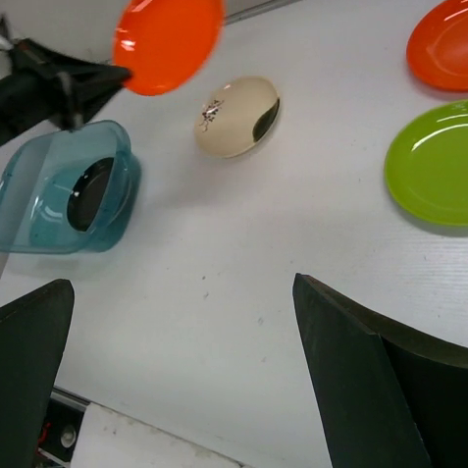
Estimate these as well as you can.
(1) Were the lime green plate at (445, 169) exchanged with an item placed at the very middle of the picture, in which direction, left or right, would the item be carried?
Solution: right
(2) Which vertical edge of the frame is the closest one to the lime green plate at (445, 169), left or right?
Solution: right
